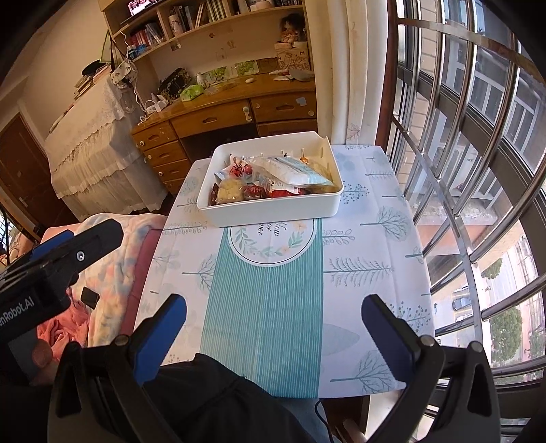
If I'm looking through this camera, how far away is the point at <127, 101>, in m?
0.934 meters

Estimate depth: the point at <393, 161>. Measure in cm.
72.5 centimeters

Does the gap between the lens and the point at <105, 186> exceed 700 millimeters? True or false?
True

